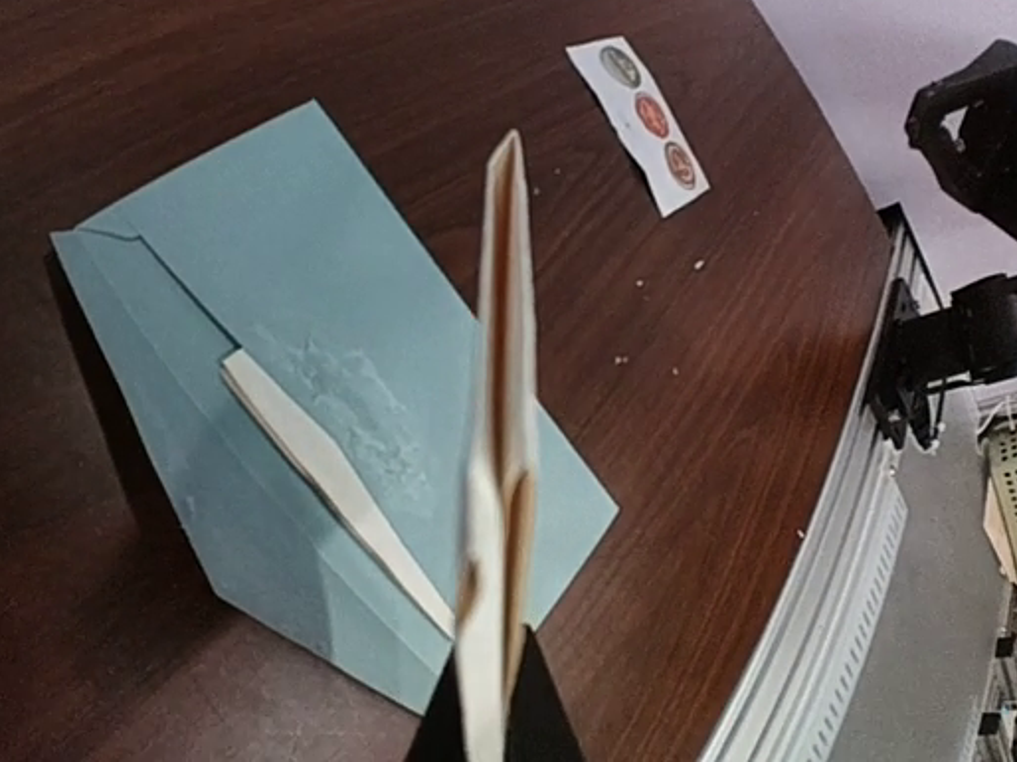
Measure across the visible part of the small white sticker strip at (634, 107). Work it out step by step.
Actual size ≈ 11.5 cm
Edges: (596, 41), (690, 202)
Apparent size = √((690 − 596)² + (202 − 41)²) = 186 px
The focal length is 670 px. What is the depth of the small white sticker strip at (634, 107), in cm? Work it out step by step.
Distance = focal length × actual size / apparent size = 670 × 11.5 / 186 = 41.4 cm
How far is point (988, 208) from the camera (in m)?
0.21
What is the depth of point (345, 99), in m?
0.27
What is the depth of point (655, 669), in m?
0.28
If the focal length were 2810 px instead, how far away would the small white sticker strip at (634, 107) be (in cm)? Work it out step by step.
Distance = focal length × actual size / apparent size = 2810 × 11.5 / 186 = 173.7 cm
